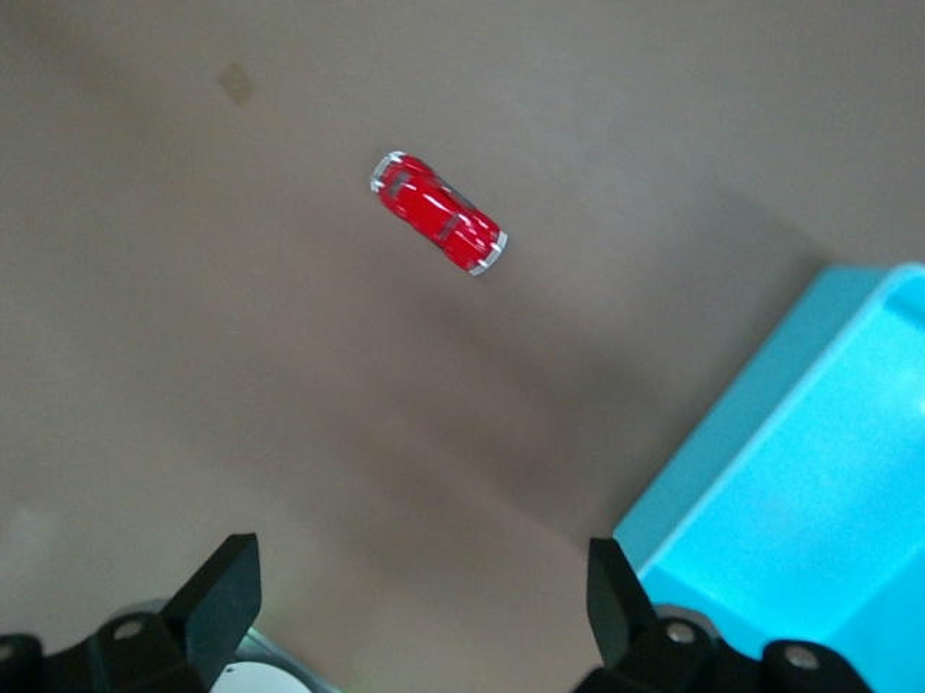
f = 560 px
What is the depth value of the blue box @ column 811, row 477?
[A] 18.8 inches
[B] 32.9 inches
A
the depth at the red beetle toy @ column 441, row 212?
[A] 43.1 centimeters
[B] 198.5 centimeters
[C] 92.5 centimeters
A
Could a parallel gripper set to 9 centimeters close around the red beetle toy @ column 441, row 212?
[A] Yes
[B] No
A
